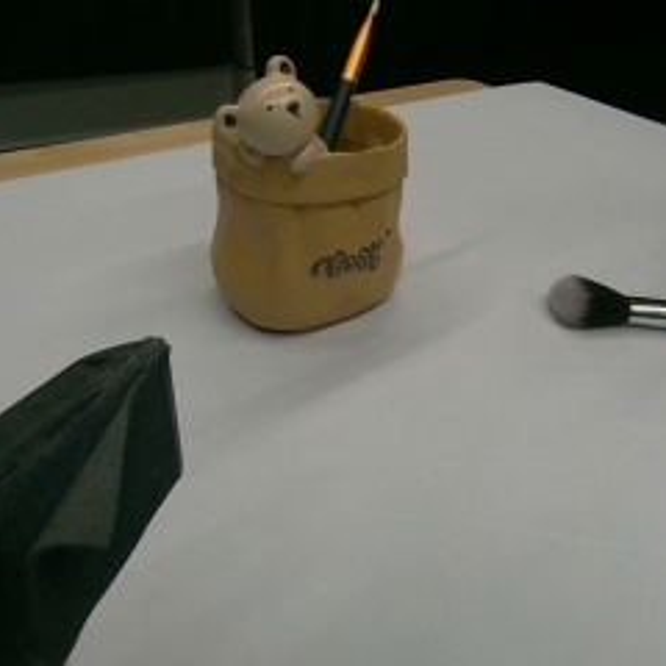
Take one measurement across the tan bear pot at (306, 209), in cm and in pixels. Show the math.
Real span ≈ 7.5 cm
Edges: (215, 172), (406, 172)
Span in pixels = 406 − 215 = 191 px
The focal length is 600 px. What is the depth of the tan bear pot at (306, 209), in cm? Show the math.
Depth = focal length × real span ÷ span in pixels = 600 × 7.5 ÷ 191 = 23.6 cm
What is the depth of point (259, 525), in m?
0.18
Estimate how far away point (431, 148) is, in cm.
45.5
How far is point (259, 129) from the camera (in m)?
0.20
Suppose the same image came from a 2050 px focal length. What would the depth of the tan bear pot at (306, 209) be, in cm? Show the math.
Depth = focal length × real span ÷ span in pixels = 2050 × 7.5 ÷ 191 = 80.5 cm
